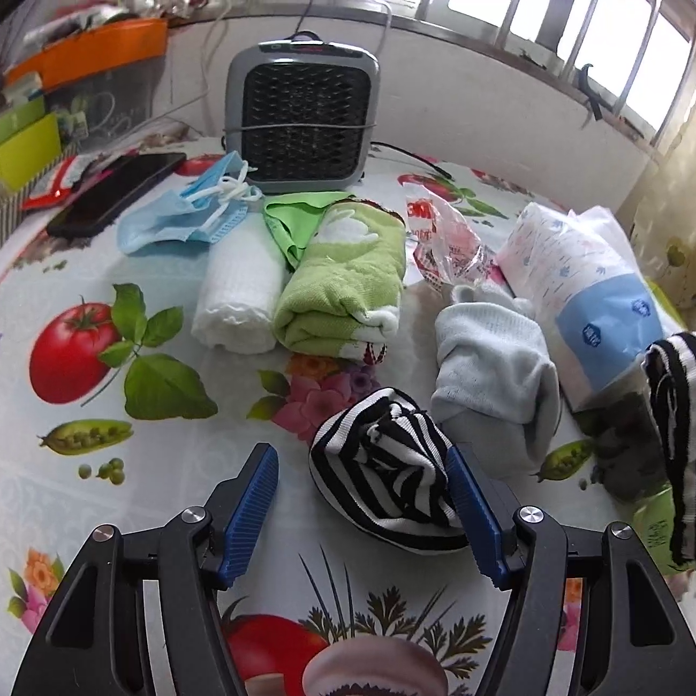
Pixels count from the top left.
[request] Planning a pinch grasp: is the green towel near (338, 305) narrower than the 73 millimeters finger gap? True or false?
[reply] True
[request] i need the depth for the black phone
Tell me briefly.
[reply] 228 millimeters from the camera.
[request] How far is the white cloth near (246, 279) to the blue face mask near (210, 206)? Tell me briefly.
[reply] Around 52 millimeters, point to point.
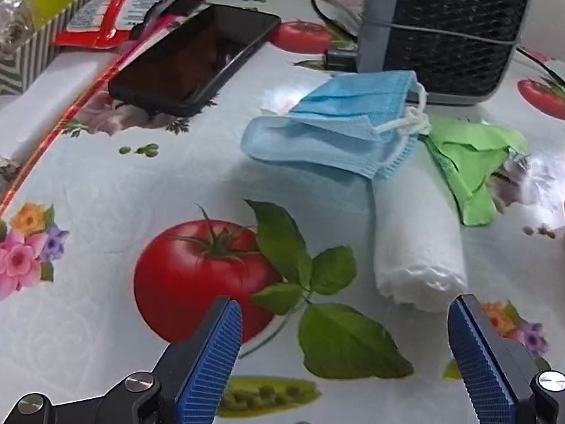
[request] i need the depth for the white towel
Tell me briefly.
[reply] 165 millimeters from the camera.
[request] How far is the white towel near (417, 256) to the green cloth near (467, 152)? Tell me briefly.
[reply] Around 86 millimeters, point to point.
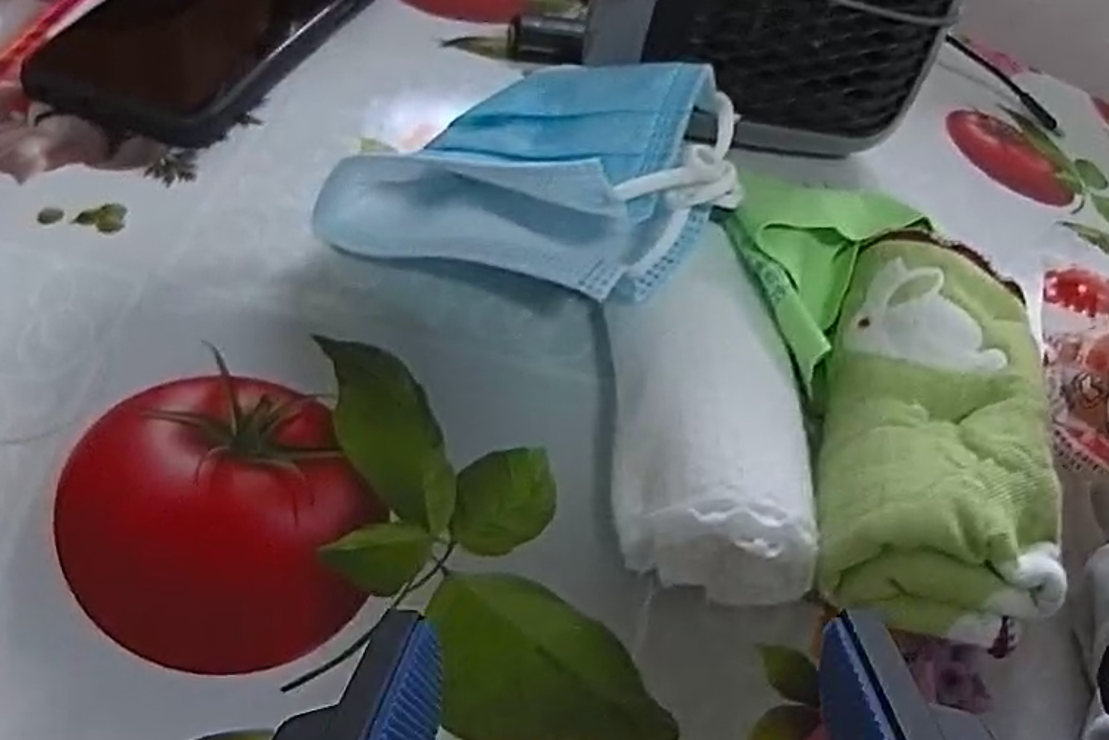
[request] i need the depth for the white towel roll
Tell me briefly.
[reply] 168 millimeters from the camera.
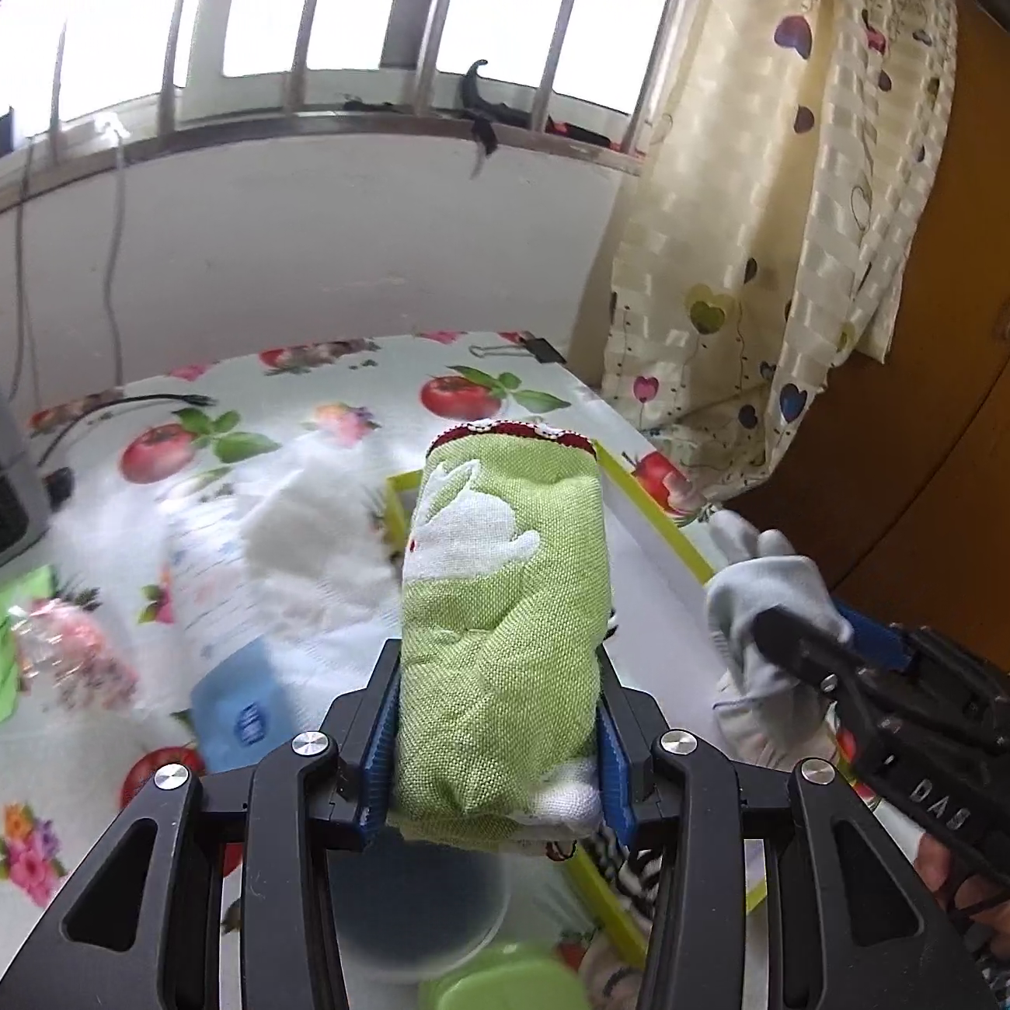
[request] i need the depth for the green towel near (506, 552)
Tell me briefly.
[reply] 109 millimeters from the camera.
